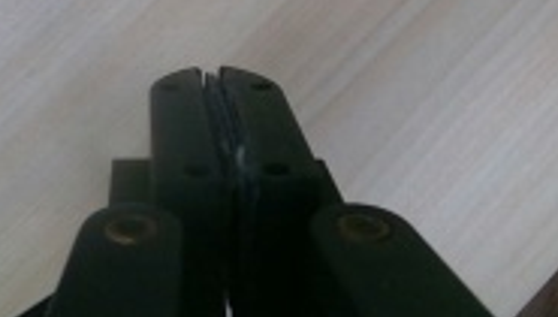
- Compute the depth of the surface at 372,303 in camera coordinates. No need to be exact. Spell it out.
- sixty-five millimetres
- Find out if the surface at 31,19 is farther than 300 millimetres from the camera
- no
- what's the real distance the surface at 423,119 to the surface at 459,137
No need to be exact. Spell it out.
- twelve millimetres
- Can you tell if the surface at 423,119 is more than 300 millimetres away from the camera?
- no
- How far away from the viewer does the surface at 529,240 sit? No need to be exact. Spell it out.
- two hundred three millimetres
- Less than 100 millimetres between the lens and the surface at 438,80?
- no
